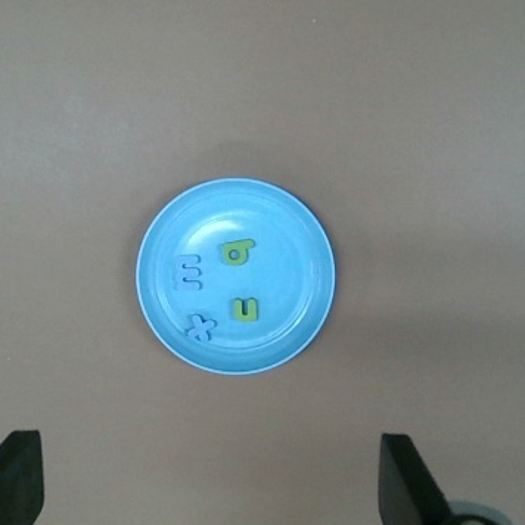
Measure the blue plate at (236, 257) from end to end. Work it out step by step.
True size ≈ 20.0 cm
Opposite edges: (136, 276), (334, 276)
Size in the image = 334 - 136 = 198 px
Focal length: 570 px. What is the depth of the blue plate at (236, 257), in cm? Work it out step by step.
Depth = focal length × true size / size in the image = 570 × 20.0 / 198 = 57.6 cm
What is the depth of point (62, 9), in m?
0.573
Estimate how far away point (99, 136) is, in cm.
58.7
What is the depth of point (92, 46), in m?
0.577
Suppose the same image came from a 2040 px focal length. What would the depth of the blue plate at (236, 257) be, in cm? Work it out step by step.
Depth = focal length × true size / size in the image = 2040 × 20.0 / 198 = 206.1 cm
